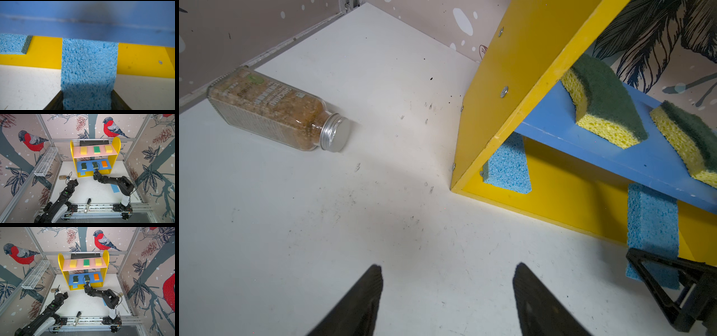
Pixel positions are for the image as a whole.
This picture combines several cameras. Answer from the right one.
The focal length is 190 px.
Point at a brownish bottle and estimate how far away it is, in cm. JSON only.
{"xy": [275, 110], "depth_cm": 19.0}
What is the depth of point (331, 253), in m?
0.19
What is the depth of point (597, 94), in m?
0.18
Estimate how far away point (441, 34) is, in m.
0.48
